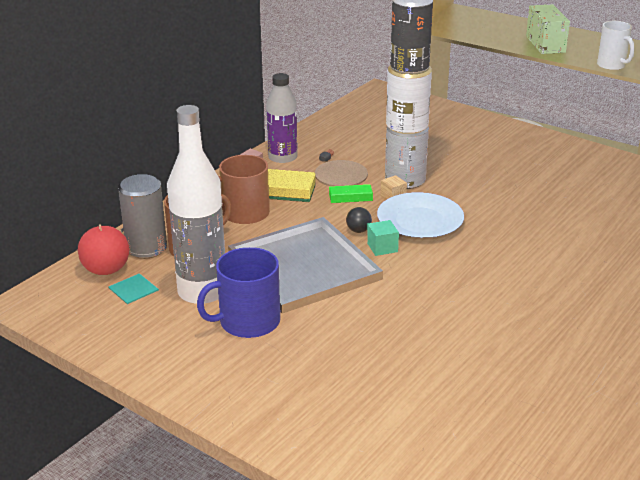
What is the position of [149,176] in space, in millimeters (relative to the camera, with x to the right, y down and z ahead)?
(-269, -100, 1607)

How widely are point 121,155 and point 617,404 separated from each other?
47.54 inches

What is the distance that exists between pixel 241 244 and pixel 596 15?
11.313 ft

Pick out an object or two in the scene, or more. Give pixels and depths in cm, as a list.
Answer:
- tile (133, 288): 155.6 cm
- bottle (194, 212): 144.1 cm

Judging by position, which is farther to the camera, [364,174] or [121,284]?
[364,174]

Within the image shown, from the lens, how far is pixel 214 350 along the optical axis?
4.702ft

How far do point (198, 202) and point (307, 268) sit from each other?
24.4 cm

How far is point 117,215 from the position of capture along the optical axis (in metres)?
2.192

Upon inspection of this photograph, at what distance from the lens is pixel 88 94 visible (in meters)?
2.011

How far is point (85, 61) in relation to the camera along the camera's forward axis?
1.977m

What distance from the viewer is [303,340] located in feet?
4.761

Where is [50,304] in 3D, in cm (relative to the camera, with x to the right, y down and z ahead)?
(-40.4, 9.7, 152.7)

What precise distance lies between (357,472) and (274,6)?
377.7 cm

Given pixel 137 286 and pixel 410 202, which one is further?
pixel 410 202

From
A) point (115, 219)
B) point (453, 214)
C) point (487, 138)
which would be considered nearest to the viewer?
point (453, 214)

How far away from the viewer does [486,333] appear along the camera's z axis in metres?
1.462

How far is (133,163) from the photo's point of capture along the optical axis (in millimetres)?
2180

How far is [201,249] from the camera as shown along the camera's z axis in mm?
1476
